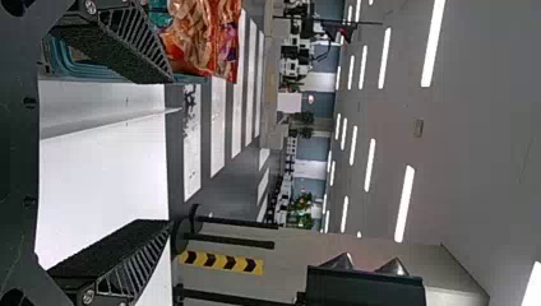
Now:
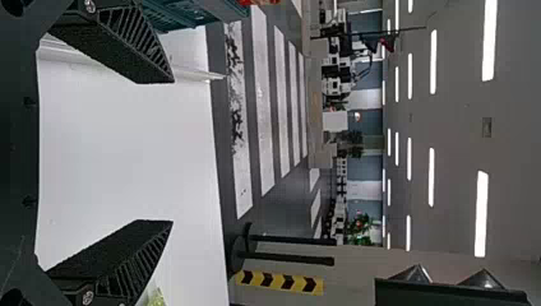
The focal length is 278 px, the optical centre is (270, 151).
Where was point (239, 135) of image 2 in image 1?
[191, 118]
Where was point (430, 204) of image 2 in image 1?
[366, 189]
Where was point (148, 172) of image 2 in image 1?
[101, 216]
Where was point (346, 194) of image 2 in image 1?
[293, 172]
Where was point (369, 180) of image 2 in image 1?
[316, 160]
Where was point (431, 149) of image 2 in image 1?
[373, 140]
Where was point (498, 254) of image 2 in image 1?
[413, 239]
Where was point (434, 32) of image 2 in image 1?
[388, 30]
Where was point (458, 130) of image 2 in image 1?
[397, 127]
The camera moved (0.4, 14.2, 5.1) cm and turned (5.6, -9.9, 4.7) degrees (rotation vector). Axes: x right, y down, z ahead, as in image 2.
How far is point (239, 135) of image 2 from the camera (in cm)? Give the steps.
Match in image 1: (191, 118)
Lens distortion: small
Without the rotation = (191, 118) rotated by (-5.6, 9.9, -4.7) degrees = (240, 150)
Parallax in y = 150 - 135 = 15 px
Pixels from centre = 150 - 151 = -1 px
Depth = (focal length × move down - pixels from centre × move ahead) / parallax = (278 × 14.2 - (-1) × 5.1) / 15 = (3947.6 - (-5.1)) / 15 = 3952.7 / 15 = 263.5 cm
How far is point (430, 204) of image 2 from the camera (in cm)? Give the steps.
Match in image 1: (366, 189)
Lens distortion: small
Without the rotation = (366, 189) rotated by (-5.6, 9.9, -4.7) degrees = (431, 211)
Parallax in y = 211 - 204 = 7 px, too small to triangulate
Depth ≈ 593.3 cm
